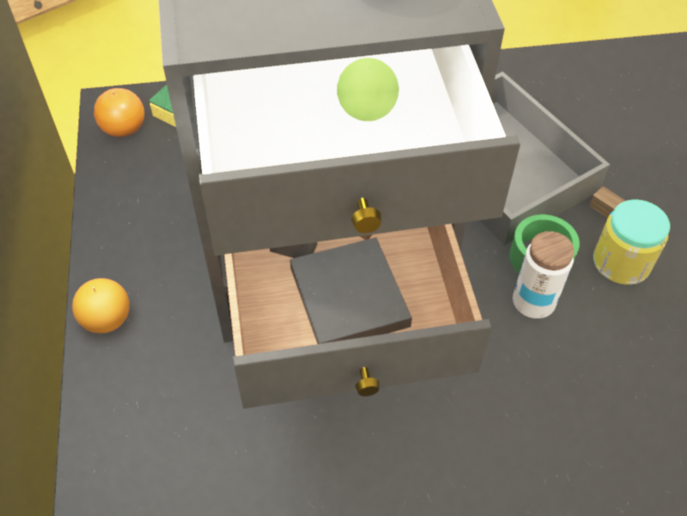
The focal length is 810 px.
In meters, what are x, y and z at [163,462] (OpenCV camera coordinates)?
(-0.234, 0.265, 1.059)

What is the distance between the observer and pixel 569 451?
1.071 m

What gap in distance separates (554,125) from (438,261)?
16.52 inches

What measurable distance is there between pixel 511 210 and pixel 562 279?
223 mm

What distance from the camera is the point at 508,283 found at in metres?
1.230

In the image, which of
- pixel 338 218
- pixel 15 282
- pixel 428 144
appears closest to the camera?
pixel 338 218

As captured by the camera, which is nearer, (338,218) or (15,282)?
(338,218)

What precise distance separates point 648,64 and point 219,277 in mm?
961

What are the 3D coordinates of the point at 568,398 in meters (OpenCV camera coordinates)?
(0.309, 0.192, 1.116)

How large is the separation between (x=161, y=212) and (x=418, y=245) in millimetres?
452

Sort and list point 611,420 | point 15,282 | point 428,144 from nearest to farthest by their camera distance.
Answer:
point 428,144 → point 611,420 → point 15,282

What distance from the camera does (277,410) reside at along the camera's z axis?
1104 millimetres

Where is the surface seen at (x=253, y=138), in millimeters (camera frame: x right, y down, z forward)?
(-96, -127, 869)

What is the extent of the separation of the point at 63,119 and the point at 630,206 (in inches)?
78.45

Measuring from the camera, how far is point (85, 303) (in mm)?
1124

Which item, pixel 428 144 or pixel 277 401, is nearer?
pixel 428 144

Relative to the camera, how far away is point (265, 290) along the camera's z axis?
104.8 centimetres

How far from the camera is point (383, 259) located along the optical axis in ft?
3.446

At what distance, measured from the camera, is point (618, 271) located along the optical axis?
3.950 ft

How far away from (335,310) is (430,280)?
5.50 inches

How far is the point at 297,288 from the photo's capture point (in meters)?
1.048

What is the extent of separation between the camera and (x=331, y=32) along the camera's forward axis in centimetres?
78.8

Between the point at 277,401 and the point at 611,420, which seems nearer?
the point at 277,401
